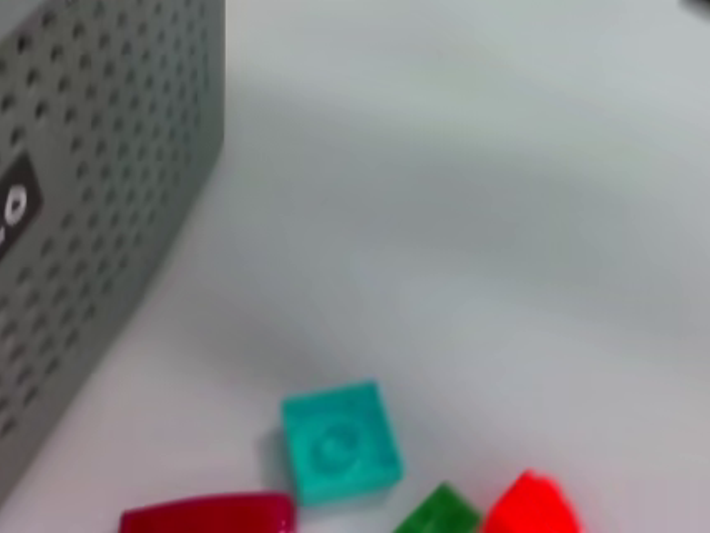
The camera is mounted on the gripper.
Query: After a pan to centre the grey-green storage bin located at (50,135) that goes twice as far as needed, on which side of centre does the grey-green storage bin located at (50,135) end up, left or right?
A: right
B: left
Result: A
Query: Does a push to the left in the image carry the teal block located at (337,429) away from or toward the red block located at (533,507)?
A: toward
B: away from
Result: B
Query: Which side of the teal block located at (337,429), right or left from the camera's view, can a gripper come in from sideways with no risk of bumping the red block located at (533,507)?
A: right
B: left
Result: B
